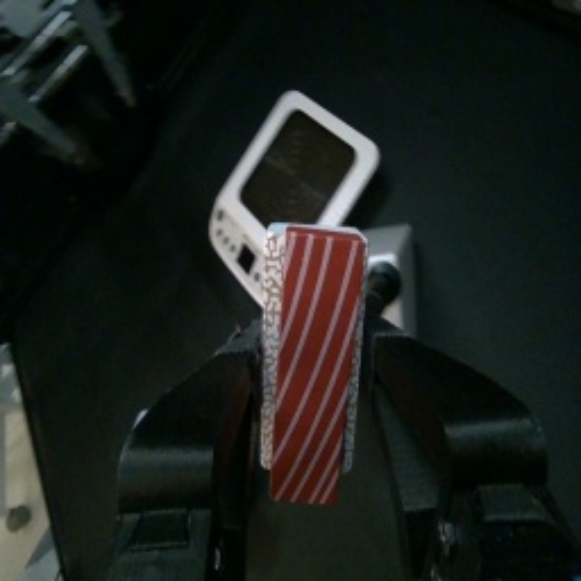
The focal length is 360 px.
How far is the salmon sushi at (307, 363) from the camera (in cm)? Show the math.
Real size ≈ 3.1 cm
Edge pixels: (265, 362), (360, 365)
Apparent size = sqrt((360 - 265)^2 + (365 - 362)^2) = 95 px
Distance = focal length * real size / apparent size = 360 * 3.1 / 95 = 11.7 cm
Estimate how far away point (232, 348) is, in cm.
11.6
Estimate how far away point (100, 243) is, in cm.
59.3
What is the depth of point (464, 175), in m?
0.368
